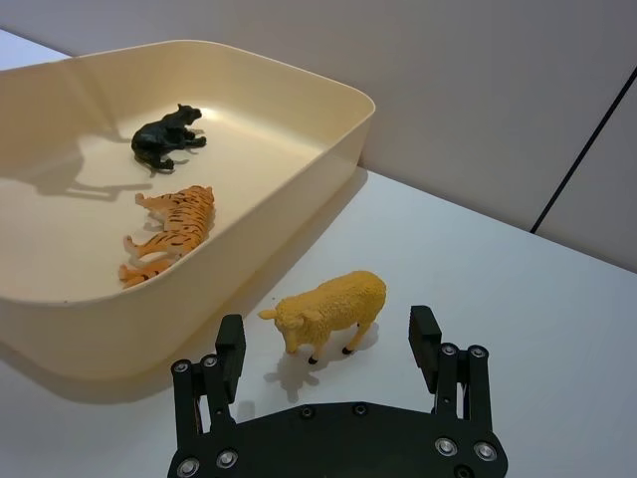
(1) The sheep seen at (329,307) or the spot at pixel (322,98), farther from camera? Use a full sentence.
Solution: In this photo, of the sheep seen at (329,307) and the spot at pixel (322,98), the more distant one is the spot at pixel (322,98).
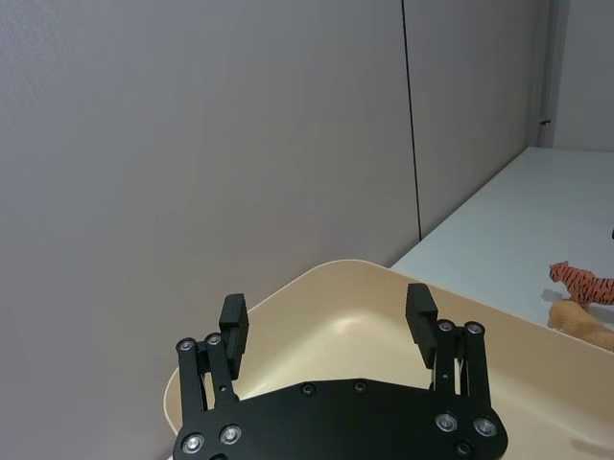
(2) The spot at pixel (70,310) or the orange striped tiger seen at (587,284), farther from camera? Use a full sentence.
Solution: In this photo, of the spot at pixel (70,310) and the orange striped tiger seen at (587,284), the more distant one is the orange striped tiger seen at (587,284).
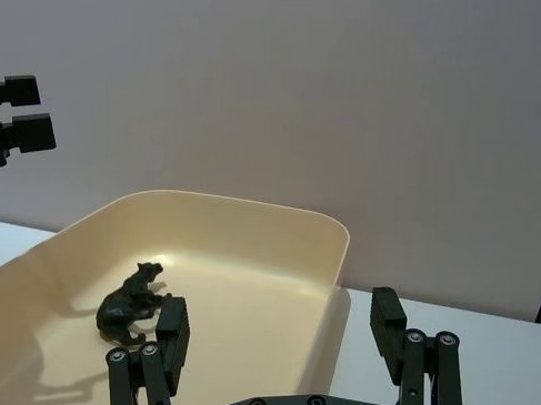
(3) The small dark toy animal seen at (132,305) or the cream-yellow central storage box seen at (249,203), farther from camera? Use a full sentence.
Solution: In this photo, of the small dark toy animal seen at (132,305) and the cream-yellow central storage box seen at (249,203), the more distant one is the cream-yellow central storage box.
